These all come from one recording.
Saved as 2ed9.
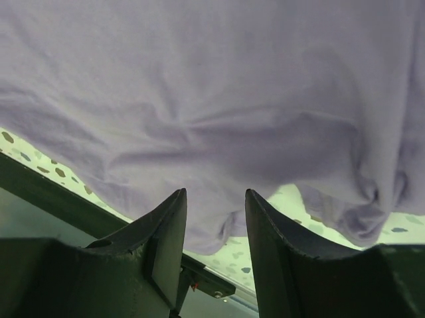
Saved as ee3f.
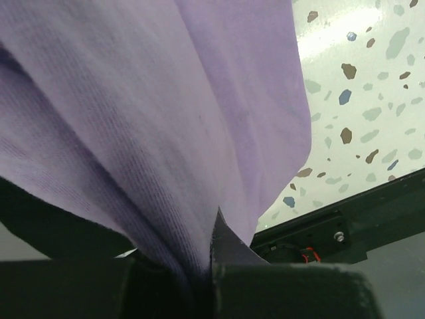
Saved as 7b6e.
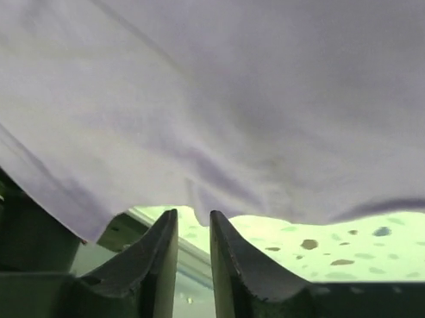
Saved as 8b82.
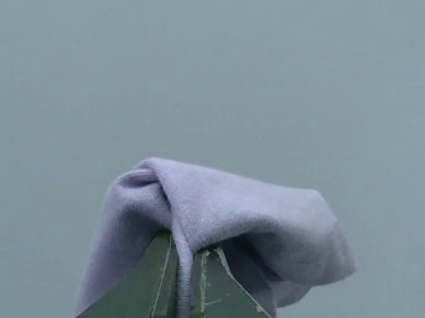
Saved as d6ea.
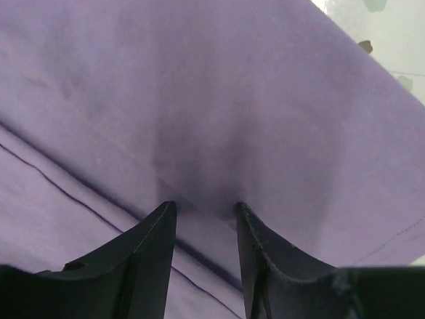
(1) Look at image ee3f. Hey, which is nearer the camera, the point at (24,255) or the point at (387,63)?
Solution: The point at (387,63) is the nearer one.
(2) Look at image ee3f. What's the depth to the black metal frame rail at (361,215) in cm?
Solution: Somewhere near 34.4 cm.
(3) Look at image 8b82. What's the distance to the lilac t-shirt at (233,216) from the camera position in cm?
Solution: Maybe 12.4 cm.
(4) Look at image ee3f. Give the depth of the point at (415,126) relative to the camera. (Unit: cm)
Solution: About 28.5 cm from the camera.
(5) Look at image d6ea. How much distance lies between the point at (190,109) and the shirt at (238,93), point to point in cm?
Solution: Around 2.4 cm, point to point.
